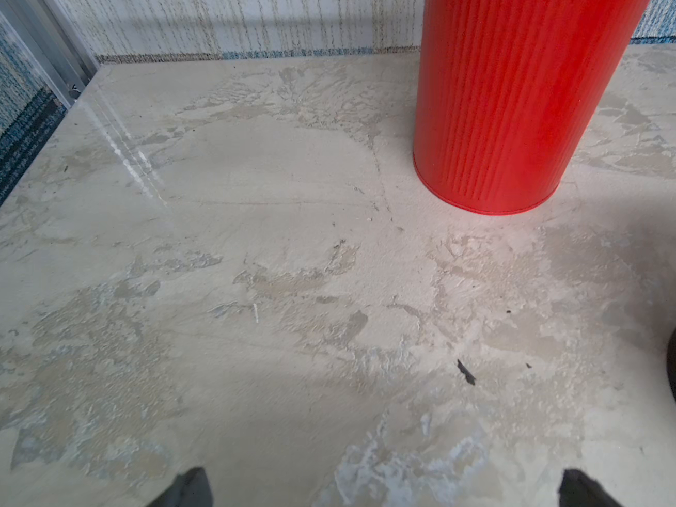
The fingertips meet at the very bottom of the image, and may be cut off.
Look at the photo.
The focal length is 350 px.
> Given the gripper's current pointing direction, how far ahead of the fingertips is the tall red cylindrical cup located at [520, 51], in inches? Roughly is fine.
The tall red cylindrical cup located at [520, 51]: 5 in.
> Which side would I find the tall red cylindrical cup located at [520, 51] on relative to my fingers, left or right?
Going by the photo, right.
